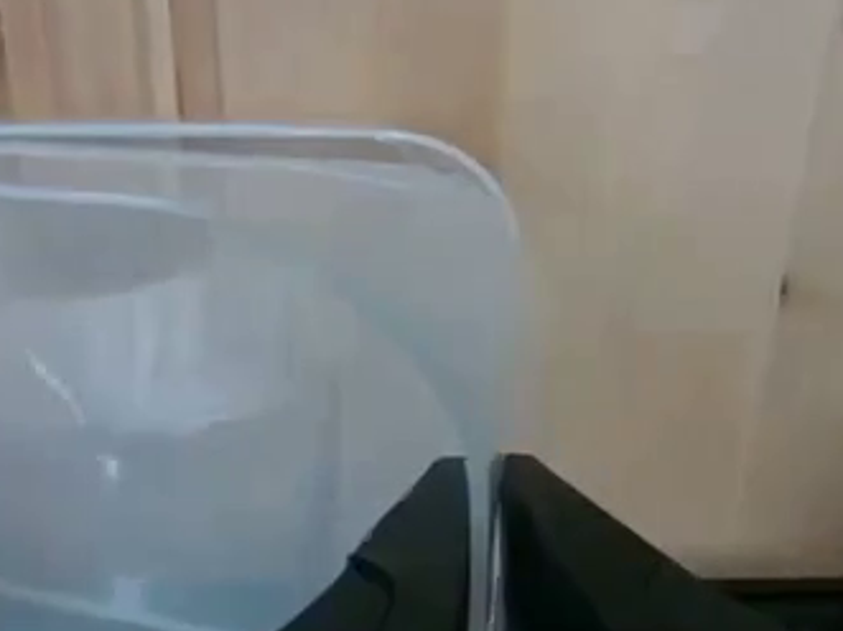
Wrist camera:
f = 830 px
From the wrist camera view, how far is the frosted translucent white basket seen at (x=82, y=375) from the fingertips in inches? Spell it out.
Seven inches
